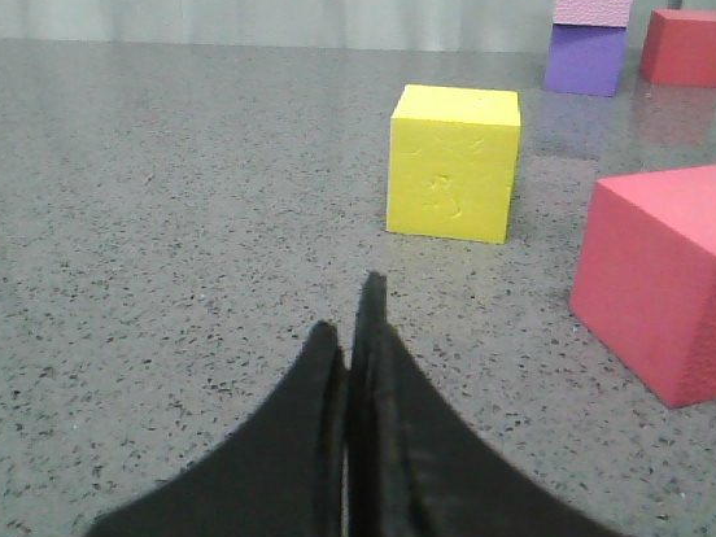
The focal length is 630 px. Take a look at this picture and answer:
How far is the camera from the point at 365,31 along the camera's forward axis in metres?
0.708

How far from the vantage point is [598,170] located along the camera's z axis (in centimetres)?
40.5

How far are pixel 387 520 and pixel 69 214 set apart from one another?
1.024ft

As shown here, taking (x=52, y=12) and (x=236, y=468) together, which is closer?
(x=236, y=468)

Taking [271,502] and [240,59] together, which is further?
[240,59]

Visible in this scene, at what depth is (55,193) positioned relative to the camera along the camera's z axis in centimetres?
36.0

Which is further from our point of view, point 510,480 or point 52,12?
point 52,12

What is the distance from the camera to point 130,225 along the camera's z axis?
1.077ft

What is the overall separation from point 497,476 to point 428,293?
204 mm

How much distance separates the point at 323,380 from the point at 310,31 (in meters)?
0.676

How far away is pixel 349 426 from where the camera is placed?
0.114m

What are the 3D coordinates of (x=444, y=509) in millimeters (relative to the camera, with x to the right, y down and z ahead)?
(9, 24, 65)

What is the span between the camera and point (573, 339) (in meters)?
0.250

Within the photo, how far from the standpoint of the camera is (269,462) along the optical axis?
0.240 feet

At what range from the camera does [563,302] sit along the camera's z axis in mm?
272

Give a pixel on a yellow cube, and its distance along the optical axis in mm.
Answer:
(452,162), 300 mm

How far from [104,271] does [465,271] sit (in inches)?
6.42

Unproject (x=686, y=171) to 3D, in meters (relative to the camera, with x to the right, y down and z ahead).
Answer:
(0.128, -0.038, 0.246)
